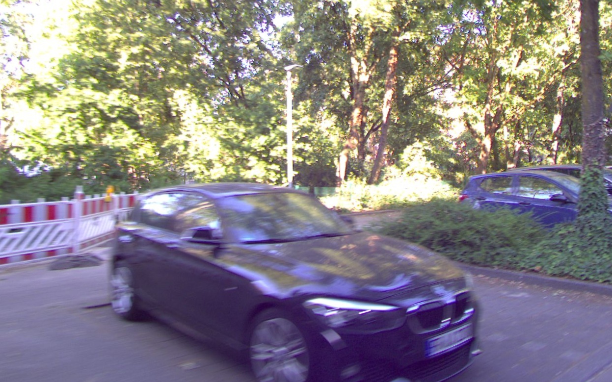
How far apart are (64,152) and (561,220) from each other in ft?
39.7

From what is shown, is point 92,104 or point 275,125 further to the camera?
point 275,125

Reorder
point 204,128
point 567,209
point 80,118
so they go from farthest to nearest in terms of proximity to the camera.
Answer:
point 204,128 > point 80,118 > point 567,209

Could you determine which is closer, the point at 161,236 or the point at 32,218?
the point at 161,236

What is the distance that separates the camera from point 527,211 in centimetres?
866

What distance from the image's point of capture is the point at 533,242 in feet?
25.6

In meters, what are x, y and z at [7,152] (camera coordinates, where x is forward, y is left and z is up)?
(13.68, 8.57, 1.08)

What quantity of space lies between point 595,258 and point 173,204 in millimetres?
5532

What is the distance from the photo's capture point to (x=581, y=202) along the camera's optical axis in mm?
7106

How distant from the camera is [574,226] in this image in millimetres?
7225

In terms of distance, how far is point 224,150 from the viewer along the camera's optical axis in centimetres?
1640

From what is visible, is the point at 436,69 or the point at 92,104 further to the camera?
the point at 436,69

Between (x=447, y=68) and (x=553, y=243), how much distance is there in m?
33.0

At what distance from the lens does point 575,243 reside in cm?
699

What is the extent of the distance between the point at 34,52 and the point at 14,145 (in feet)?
54.1

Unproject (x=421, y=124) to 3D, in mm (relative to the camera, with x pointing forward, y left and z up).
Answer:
(22887, -5390, 3031)

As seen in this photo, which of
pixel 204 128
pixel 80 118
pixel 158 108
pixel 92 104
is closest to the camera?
pixel 92 104

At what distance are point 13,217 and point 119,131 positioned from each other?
6404 mm

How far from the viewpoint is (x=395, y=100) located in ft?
81.6

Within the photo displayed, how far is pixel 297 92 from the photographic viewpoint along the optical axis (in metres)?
23.4

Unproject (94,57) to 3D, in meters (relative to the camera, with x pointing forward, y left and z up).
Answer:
(14.23, 6.32, 3.84)

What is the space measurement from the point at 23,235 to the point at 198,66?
8.20 m

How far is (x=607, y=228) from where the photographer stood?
6.82m
